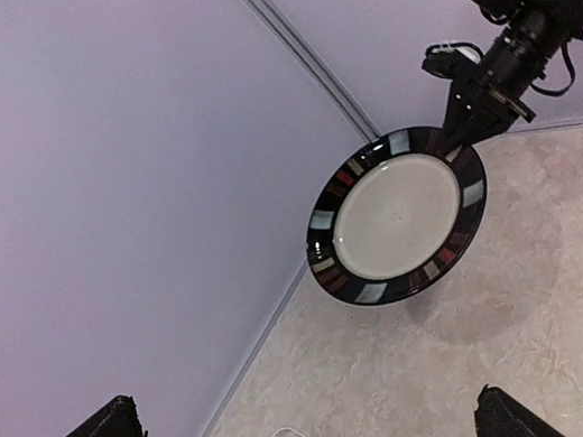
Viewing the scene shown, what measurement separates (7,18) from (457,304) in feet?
2.643

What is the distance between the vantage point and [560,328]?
0.356 metres

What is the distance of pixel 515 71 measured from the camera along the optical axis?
31.4 cm

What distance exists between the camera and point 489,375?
384mm

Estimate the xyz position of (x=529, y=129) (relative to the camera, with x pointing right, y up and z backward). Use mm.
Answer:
(404, 153, -578)

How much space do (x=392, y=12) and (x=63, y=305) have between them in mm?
733

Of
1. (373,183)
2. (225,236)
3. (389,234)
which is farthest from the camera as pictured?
(225,236)

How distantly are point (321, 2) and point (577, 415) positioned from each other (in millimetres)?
760

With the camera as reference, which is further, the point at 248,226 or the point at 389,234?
the point at 248,226

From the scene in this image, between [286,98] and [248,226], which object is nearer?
[248,226]

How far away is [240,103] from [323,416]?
0.559m

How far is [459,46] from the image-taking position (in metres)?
0.379

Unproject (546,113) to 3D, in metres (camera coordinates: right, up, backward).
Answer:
(0.436, 0.182, -0.567)

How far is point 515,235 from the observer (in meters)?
0.479

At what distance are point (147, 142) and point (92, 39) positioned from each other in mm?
206

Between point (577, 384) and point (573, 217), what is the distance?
224 mm

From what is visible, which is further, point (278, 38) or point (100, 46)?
point (278, 38)

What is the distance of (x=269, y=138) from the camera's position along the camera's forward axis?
764mm

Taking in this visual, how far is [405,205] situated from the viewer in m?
0.419

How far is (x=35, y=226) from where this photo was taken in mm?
515

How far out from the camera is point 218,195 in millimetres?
699

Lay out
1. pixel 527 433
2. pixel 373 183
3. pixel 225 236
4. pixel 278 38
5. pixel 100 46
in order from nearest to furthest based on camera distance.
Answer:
pixel 527 433
pixel 373 183
pixel 100 46
pixel 225 236
pixel 278 38

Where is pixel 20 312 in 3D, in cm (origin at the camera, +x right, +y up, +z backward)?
(-41.3, -14.1, -49.5)
